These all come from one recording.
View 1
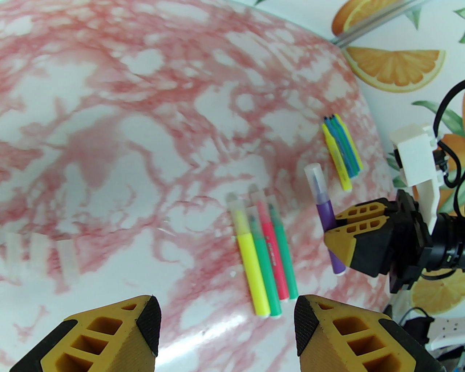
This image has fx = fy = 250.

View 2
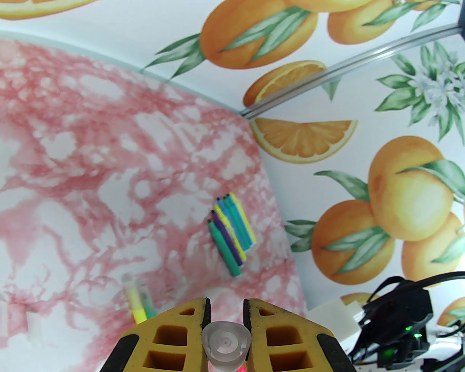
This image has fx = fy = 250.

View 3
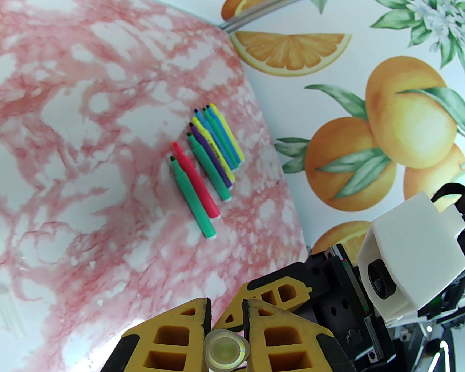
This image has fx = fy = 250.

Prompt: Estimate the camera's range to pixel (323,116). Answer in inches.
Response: 23.6 inches

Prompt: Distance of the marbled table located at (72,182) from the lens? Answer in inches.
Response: 7.6 inches

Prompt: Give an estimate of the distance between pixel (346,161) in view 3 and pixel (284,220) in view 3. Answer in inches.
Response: 9.3 inches

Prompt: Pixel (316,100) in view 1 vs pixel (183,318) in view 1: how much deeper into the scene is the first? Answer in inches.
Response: 7.9 inches

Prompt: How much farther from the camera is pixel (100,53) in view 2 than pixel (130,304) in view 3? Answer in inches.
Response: 5.5 inches

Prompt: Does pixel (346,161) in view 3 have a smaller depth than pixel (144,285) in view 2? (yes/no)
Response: no

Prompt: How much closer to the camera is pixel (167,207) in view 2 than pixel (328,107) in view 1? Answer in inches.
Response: 2.4 inches

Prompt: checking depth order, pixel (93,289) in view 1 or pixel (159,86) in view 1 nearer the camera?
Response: pixel (93,289) in view 1

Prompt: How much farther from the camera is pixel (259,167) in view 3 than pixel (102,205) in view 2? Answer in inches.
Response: 10.5 inches

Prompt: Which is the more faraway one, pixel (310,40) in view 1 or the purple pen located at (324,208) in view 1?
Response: pixel (310,40) in view 1

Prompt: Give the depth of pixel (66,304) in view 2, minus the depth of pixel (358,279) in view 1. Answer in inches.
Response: -7.3 inches

